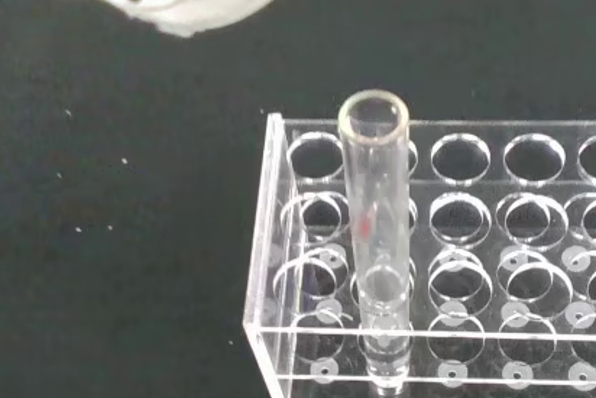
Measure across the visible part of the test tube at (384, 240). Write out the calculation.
Actual size ≈ 1.6 cm
Opposite edges: (352, 240), (408, 240)
Size in pixels = 408 − 352 = 56 px
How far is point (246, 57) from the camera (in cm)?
40.6
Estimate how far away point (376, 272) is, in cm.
25.3
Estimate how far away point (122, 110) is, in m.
0.395
